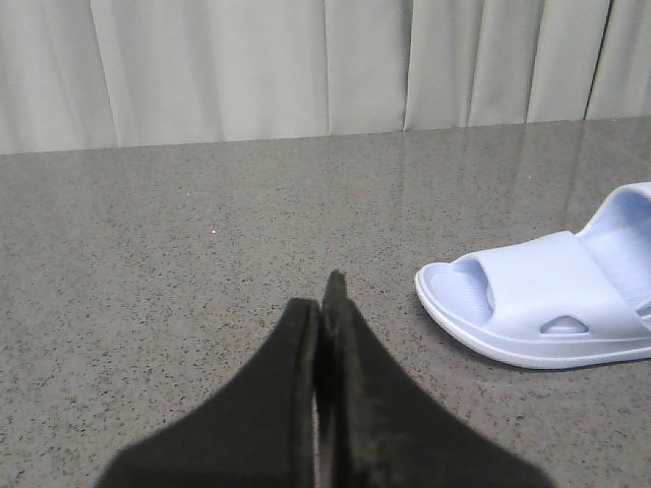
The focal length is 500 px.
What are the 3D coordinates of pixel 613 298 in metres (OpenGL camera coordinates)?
(0.194, -0.052, -0.340)

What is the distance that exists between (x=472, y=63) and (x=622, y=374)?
1.738 ft

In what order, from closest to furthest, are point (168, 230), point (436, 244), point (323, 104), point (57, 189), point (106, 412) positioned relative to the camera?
1. point (106, 412)
2. point (436, 244)
3. point (168, 230)
4. point (57, 189)
5. point (323, 104)

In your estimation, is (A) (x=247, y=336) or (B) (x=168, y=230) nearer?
(A) (x=247, y=336)

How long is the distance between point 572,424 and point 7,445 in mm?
343

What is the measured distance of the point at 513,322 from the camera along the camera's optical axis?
339mm

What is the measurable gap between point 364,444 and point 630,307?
13.33 inches

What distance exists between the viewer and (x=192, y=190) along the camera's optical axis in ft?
2.01

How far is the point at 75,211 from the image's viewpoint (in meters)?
0.57

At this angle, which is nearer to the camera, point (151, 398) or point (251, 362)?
point (251, 362)

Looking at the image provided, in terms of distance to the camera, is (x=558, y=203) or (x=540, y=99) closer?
(x=558, y=203)

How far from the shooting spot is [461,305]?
0.37 m

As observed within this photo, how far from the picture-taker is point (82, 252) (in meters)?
0.50

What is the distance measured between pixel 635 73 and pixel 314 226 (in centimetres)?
59.4

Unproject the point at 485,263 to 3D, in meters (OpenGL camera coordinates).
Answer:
(0.119, -0.032, -0.375)

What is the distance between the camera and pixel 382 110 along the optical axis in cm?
76.0

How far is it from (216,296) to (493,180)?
36.9 centimetres

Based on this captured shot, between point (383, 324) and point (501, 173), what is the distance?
0.33 m

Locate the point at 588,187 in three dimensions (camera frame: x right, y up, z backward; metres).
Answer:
(0.305, 0.040, -0.586)

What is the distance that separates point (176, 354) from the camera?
36.8 centimetres

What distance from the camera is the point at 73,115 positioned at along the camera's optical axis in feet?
2.37

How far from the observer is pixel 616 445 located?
0.953 feet

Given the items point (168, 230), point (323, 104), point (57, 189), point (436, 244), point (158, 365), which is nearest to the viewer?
point (158, 365)
